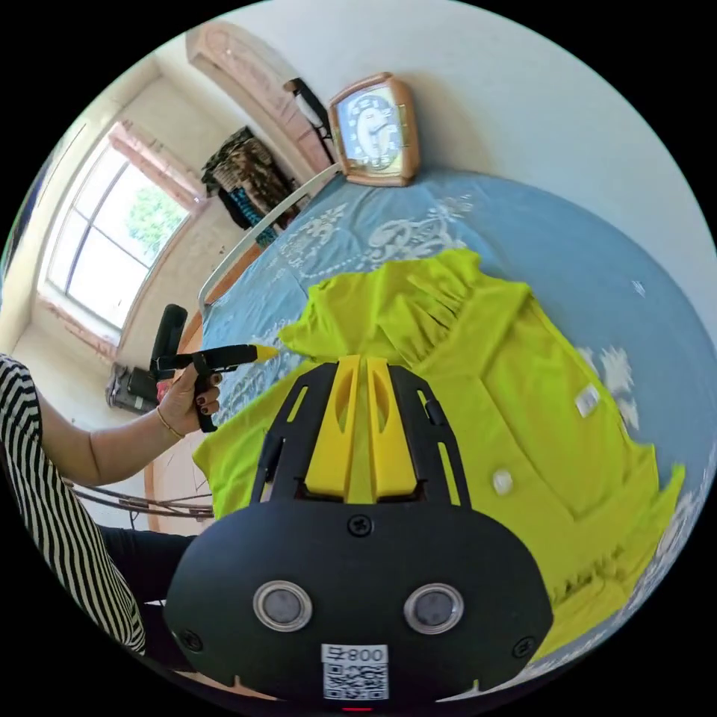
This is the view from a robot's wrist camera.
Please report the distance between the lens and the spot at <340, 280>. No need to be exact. The spot at <340, 280> sits about 36 cm away.
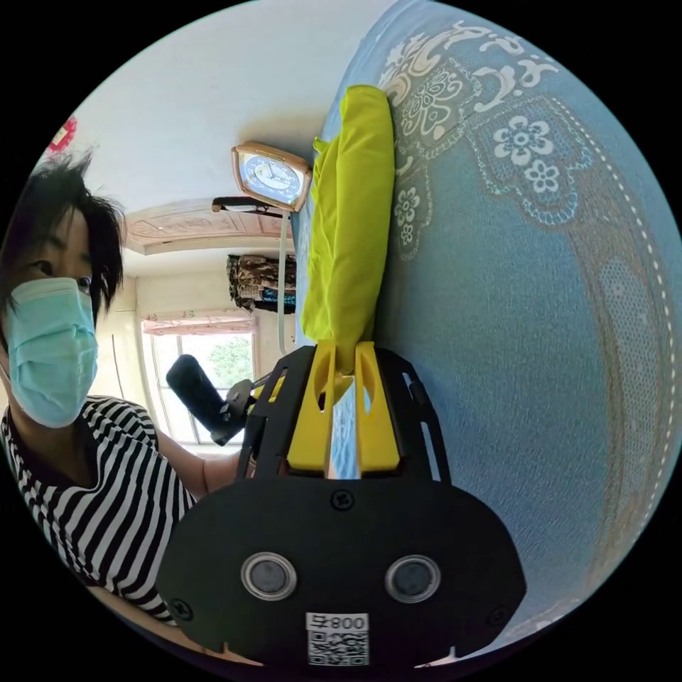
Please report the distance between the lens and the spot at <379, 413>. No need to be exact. The spot at <379, 413> sits about 8 cm away.
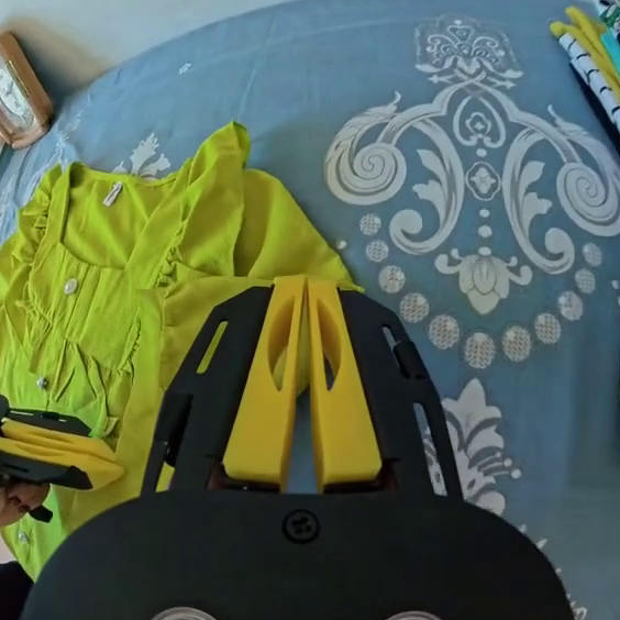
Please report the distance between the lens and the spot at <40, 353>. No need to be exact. The spot at <40, 353> sits about 33 cm away.
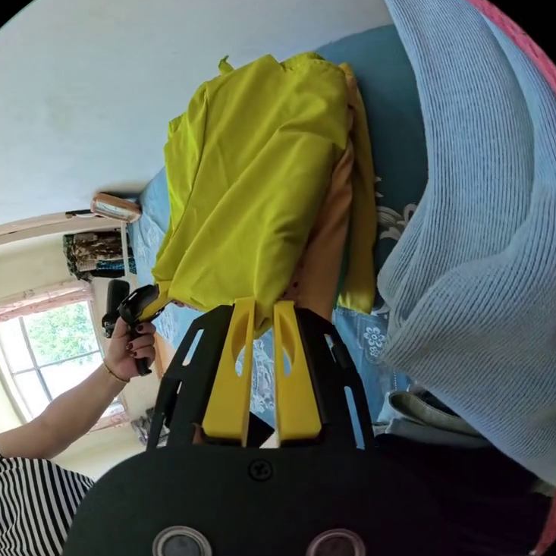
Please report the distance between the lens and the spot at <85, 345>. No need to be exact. The spot at <85, 345> sits about 271 cm away.
